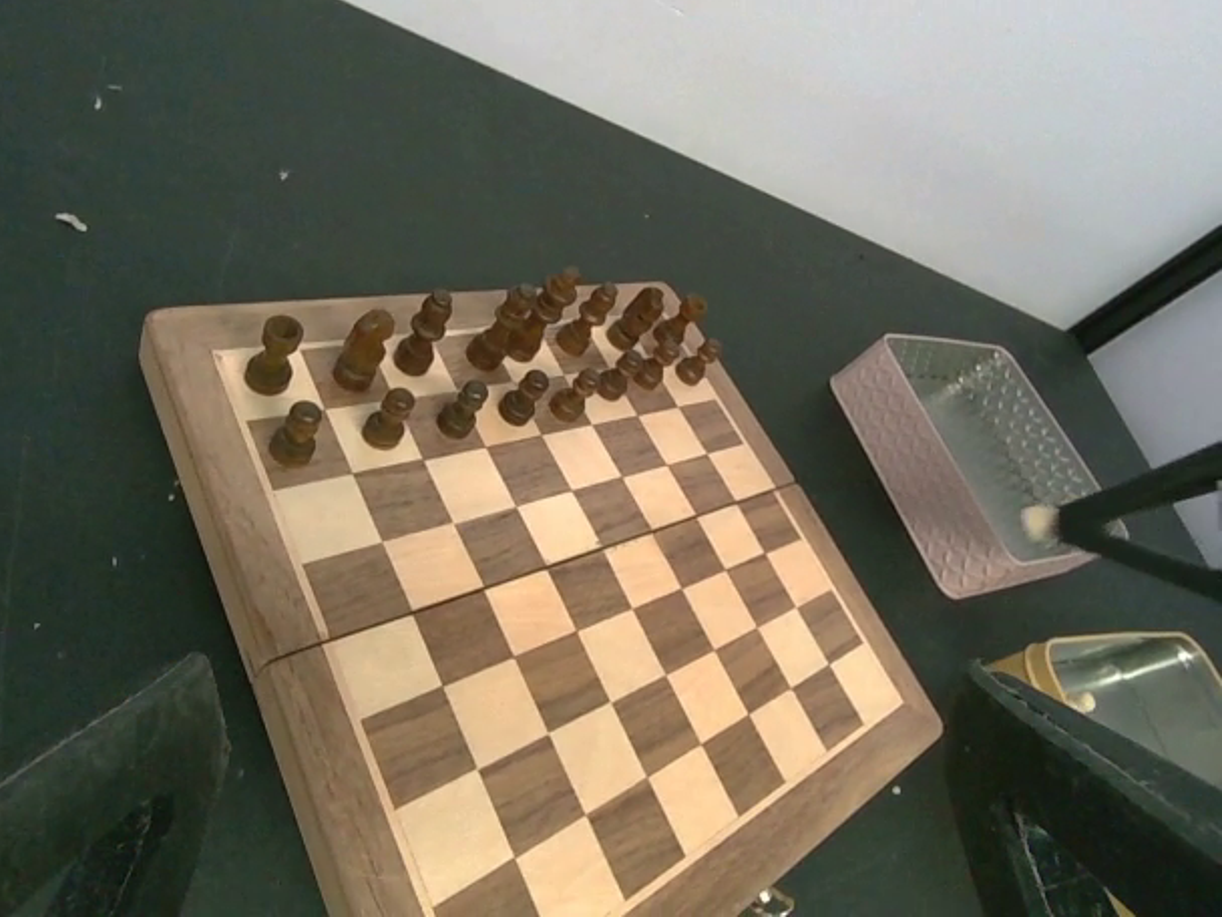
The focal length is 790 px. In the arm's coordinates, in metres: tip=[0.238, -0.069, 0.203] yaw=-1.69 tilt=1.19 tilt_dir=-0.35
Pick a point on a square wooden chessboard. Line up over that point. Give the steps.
Square wooden chessboard: pixel (575, 666)
Where the gripper would land: (258, 916)
Error right in the image ≈ 0.090 m
Error up in the image ≈ 0.088 m
Image right, in the arm's axes = (cos(yaw), sin(yaw)) = (cos(-1.69), sin(-1.69)) = (-0.119, -0.993)
Image up, in the arm's axes = (-sin(yaw), cos(yaw)) = (0.993, -0.119)
Move = error right × image right + error up × image up = 0.090 × (-0.119, -0.993) + 0.088 × (0.993, -0.119) = (0.077, -0.100) m
Target = tip + move = (0.238, -0.069) + (0.077, -0.100) = (0.315, -0.169) m
Length of the move = √(0.077² + (-0.100)²) = 0.126 m
Lined up already (within 0.02 m)? 0.126 ≥ 0.02, so no
